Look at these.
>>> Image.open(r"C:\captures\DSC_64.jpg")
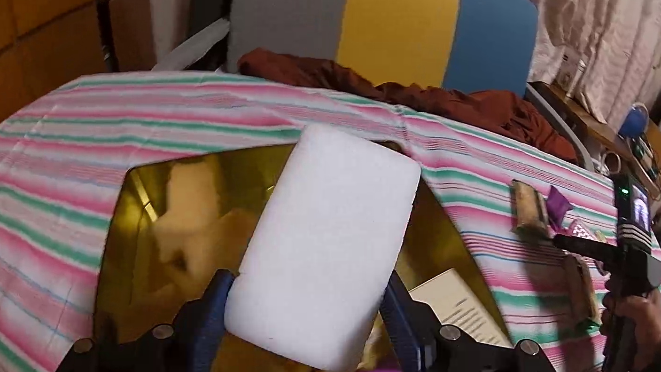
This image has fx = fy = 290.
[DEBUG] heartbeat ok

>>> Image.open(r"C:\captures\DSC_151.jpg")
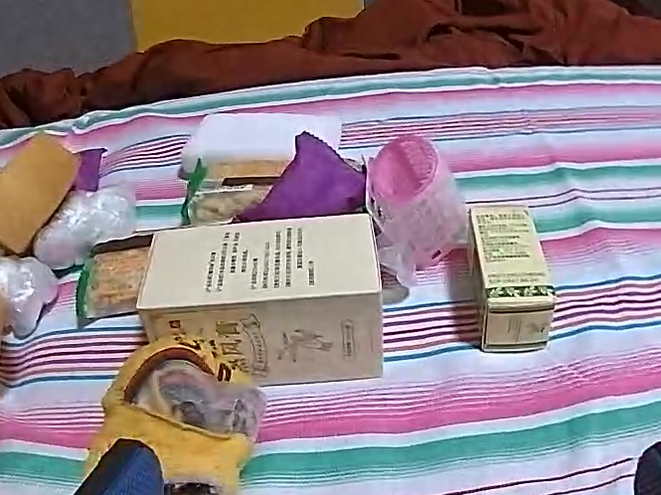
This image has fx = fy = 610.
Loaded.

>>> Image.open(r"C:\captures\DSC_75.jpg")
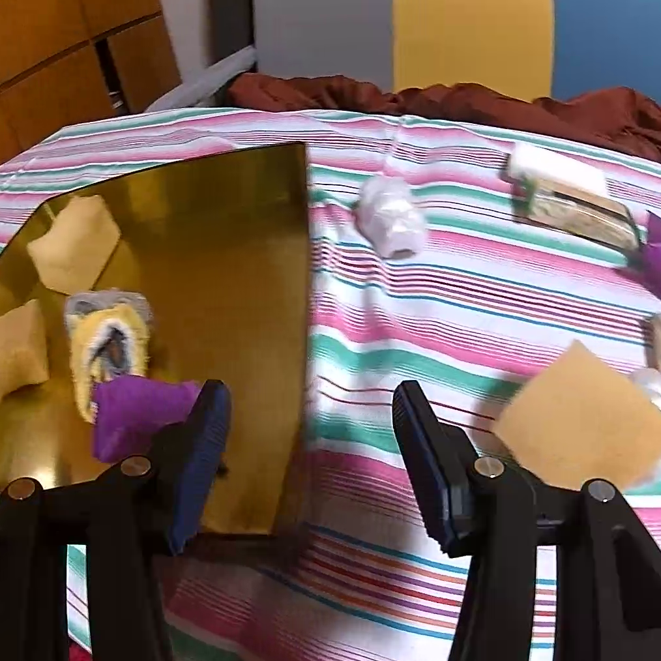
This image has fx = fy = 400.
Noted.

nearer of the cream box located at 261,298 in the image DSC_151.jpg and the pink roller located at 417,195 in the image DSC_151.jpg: the cream box
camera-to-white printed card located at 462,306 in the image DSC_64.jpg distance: 16.7 cm
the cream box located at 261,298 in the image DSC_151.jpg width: 9.6 cm
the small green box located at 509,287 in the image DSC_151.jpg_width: 3.3 cm
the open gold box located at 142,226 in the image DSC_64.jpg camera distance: 25.4 cm
